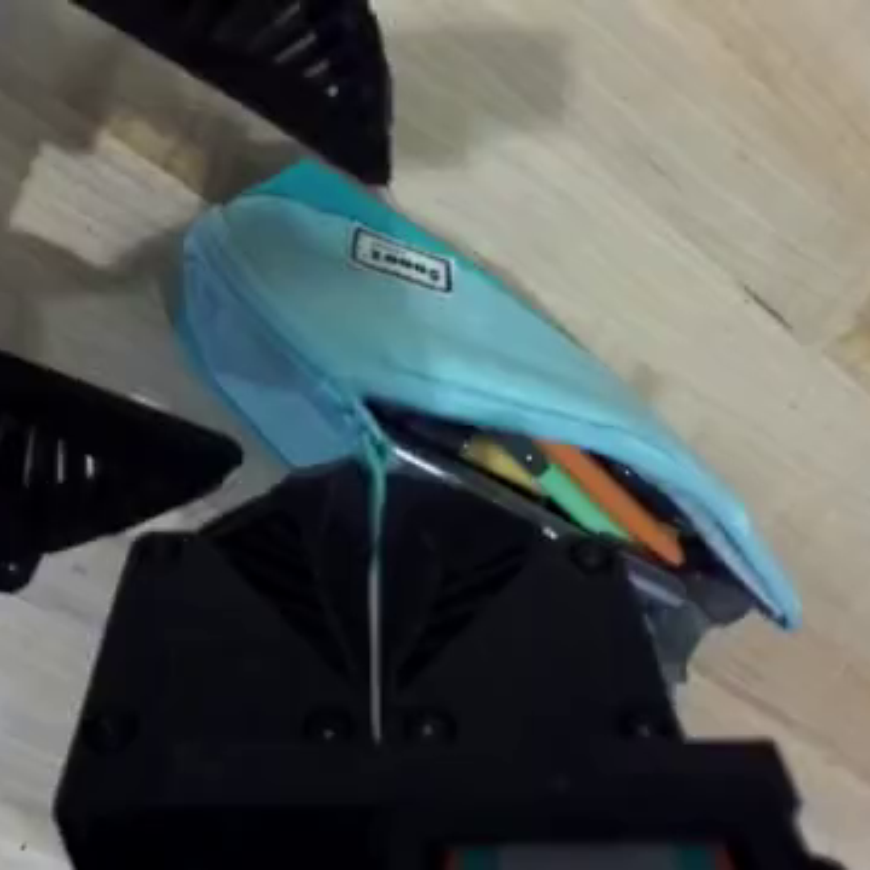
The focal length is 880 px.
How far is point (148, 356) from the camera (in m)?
0.305
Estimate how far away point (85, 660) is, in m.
0.336
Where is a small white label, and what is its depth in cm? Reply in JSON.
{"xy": [383, 254], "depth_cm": 26.7}
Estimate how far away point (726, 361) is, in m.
0.342
